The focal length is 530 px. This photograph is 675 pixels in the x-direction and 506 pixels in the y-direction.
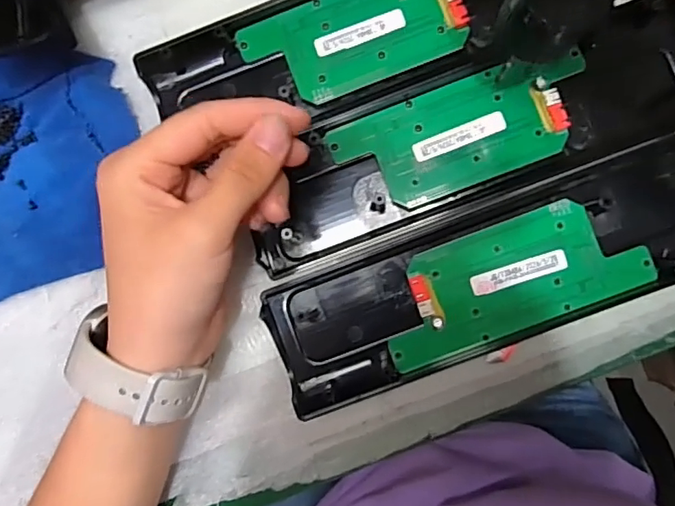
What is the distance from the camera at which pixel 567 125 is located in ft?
0.86

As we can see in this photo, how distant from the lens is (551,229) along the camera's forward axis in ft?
0.87

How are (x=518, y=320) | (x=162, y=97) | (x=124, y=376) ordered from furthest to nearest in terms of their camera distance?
(x=162, y=97) → (x=518, y=320) → (x=124, y=376)

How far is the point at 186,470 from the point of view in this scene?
11.47 inches

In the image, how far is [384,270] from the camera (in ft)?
0.92

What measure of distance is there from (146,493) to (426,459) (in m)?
0.22

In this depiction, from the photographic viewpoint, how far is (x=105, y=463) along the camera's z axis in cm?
22.1

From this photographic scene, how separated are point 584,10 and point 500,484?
29.6cm

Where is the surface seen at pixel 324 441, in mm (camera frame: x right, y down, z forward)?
(-7, 101, 283)

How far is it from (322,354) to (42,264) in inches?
6.46

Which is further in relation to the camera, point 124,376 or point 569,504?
point 569,504

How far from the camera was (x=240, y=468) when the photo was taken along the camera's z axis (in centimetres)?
28.9

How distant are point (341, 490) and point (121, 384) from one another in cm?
26.5

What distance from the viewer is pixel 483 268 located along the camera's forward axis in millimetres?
268

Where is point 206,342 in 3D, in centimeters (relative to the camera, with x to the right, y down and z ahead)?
(-5.7, 4.0, 23.5)

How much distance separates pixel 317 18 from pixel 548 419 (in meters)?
0.36

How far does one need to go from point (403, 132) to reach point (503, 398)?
0.498 feet

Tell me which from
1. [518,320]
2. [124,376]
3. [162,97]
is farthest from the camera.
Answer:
[162,97]

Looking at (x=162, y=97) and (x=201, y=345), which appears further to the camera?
(x=162, y=97)

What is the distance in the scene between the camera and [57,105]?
0.29 m

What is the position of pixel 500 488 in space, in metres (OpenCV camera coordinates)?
(0.110, 0.158, 0.353)

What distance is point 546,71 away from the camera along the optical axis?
0.27 meters
